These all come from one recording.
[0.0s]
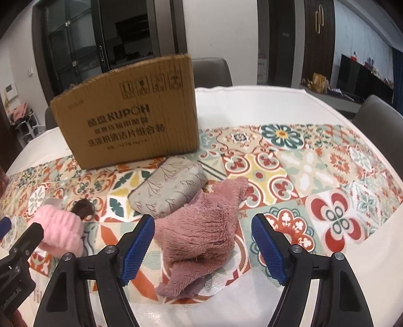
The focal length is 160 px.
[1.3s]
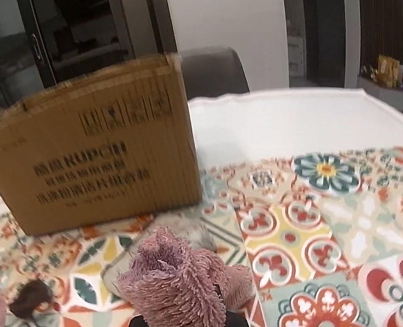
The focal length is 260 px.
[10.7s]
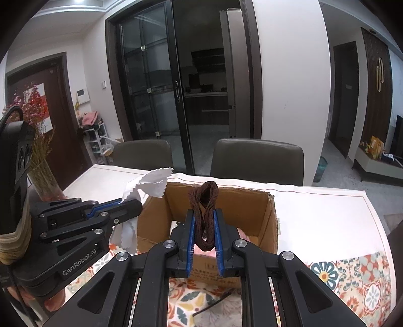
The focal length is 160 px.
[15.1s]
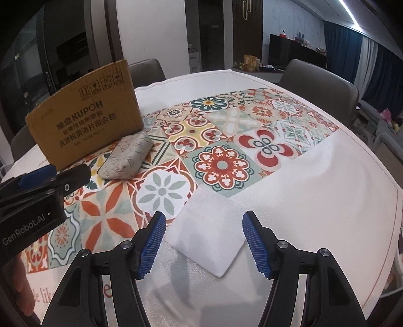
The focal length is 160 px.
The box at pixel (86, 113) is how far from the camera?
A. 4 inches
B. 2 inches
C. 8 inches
C. 8 inches
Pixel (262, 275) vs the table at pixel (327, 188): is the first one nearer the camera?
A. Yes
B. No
A. Yes
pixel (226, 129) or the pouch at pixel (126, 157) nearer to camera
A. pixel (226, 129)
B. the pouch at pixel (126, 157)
B. the pouch at pixel (126, 157)
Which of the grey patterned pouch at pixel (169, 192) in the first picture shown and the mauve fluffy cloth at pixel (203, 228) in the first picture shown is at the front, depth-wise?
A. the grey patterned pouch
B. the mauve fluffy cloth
B. the mauve fluffy cloth
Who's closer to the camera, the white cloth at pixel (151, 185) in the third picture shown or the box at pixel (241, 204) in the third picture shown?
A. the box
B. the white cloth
B. the white cloth
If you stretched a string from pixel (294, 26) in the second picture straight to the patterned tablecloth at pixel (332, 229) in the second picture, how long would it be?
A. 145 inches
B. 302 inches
A. 145 inches
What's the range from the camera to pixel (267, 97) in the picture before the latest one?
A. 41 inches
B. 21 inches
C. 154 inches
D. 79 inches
A. 41 inches
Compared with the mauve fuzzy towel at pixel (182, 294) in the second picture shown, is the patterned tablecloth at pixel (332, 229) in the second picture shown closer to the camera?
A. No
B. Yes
A. No
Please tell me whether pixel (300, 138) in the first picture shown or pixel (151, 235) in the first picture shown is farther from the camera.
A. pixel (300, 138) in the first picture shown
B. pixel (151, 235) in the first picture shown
A. pixel (300, 138) in the first picture shown
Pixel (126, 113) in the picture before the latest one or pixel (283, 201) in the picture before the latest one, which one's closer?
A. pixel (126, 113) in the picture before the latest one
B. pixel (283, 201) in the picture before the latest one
B. pixel (283, 201) in the picture before the latest one
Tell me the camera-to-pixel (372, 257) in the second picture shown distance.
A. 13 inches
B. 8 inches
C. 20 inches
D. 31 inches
B. 8 inches
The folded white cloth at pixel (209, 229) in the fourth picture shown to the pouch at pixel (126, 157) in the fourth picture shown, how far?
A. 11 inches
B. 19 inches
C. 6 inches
C. 6 inches
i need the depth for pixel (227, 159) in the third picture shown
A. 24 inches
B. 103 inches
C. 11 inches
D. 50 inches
A. 24 inches
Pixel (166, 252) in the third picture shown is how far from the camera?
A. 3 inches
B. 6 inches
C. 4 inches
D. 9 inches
A. 3 inches
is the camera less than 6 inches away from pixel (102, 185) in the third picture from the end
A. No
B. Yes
A. No
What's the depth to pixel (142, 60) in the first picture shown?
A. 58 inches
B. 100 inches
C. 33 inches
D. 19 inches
B. 100 inches
